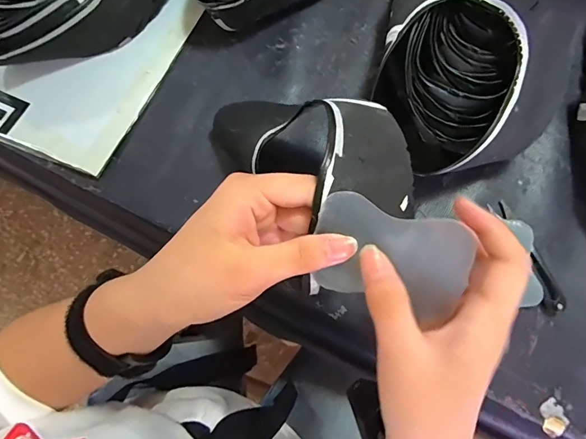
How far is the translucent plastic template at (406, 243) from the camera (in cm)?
19.7
